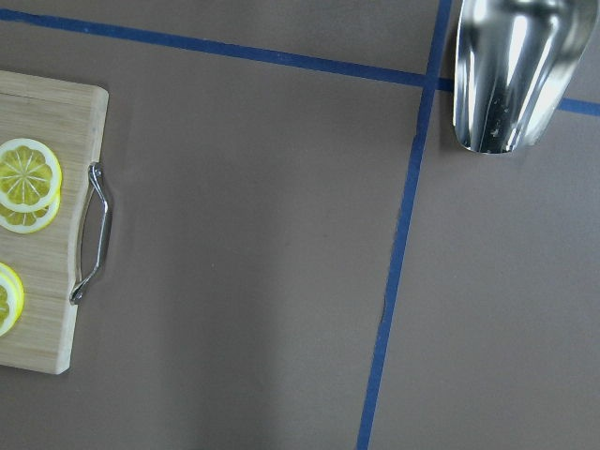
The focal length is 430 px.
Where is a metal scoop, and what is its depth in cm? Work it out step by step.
Pixel: (511, 70)
Opposite edges: (454, 76), (571, 76)
Span in pixels = 571 - 454 = 117 px
Actual span ~ 8.7 cm
Distance from the camera = focal length * actual span / span in pixels = 430 * 8.7 / 117 = 32.0 cm
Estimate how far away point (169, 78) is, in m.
0.360
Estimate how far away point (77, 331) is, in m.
0.372
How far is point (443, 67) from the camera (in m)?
0.354
